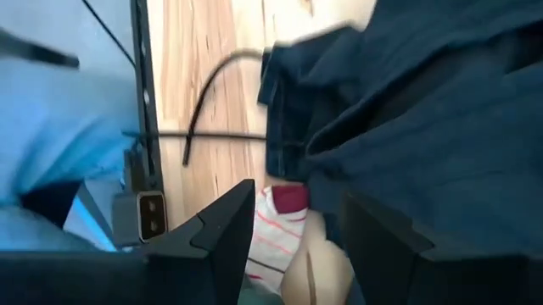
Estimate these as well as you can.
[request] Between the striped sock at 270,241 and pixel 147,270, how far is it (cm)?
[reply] My estimate is 25.5 cm.
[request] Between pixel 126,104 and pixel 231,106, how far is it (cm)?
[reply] My estimate is 11.7 cm.
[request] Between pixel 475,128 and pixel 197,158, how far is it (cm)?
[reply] My estimate is 23.9 cm.
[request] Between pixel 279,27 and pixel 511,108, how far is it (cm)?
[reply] My estimate is 23.4 cm.
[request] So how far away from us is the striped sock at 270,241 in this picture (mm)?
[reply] Looks like 278 mm.
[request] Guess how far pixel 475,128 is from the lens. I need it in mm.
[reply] Somewhere near 141 mm.
